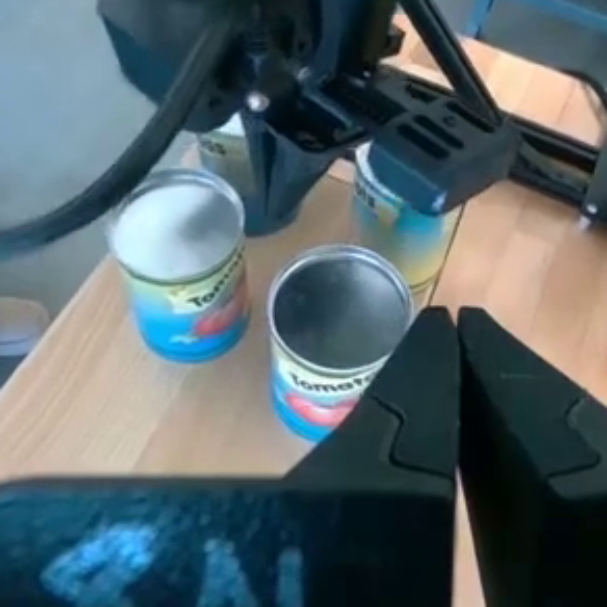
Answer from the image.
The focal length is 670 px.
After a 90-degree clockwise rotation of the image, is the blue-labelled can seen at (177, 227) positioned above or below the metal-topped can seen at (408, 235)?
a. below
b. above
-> b
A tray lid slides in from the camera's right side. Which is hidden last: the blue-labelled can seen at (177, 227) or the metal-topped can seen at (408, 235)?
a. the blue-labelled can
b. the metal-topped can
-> a
